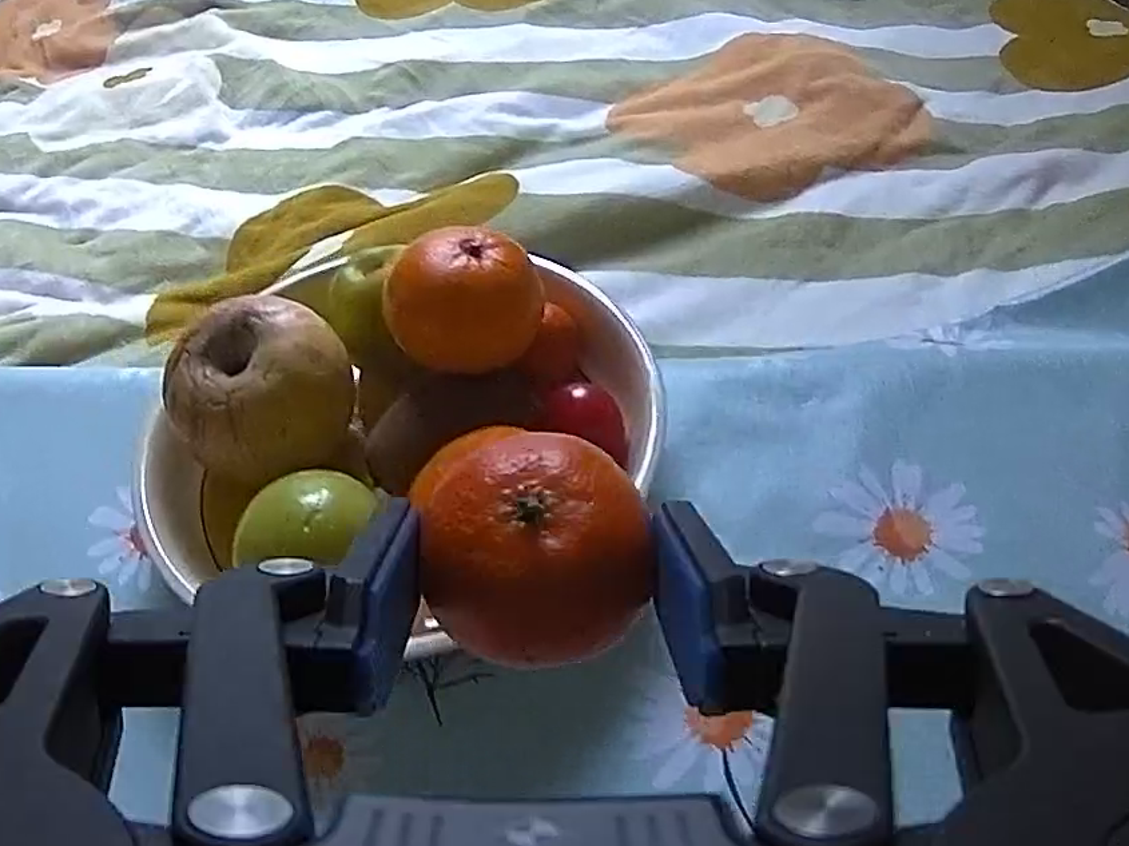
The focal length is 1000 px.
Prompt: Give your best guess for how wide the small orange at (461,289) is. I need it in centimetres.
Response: 5.7 cm

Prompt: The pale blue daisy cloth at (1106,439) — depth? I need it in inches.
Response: 13.8 in

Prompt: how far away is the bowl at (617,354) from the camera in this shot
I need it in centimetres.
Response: 38.3 cm

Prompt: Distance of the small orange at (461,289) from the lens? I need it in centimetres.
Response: 34.7 cm

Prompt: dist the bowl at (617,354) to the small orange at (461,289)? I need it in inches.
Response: 2.9 in

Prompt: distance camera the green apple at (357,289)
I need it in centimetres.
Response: 39.3 cm

